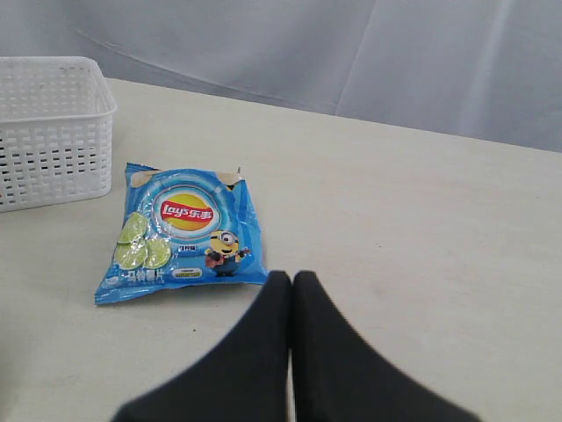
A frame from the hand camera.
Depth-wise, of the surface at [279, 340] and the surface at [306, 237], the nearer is the surface at [279, 340].
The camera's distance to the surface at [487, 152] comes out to 0.661 metres.
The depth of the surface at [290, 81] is 0.737 metres.
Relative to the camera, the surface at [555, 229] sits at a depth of 0.511 metres.
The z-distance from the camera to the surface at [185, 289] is 0.351 metres.
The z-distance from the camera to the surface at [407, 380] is 0.067 metres.
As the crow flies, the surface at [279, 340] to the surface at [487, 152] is 0.667 metres.
